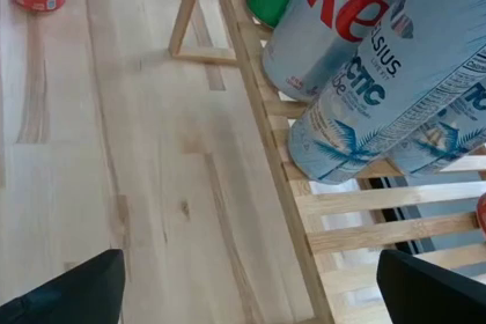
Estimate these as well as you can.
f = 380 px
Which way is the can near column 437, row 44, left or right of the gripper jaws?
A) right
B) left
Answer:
A)
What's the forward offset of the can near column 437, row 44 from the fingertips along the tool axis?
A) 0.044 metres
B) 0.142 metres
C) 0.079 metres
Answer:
C)
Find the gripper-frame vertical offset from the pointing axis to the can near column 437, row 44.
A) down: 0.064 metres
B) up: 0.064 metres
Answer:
B)
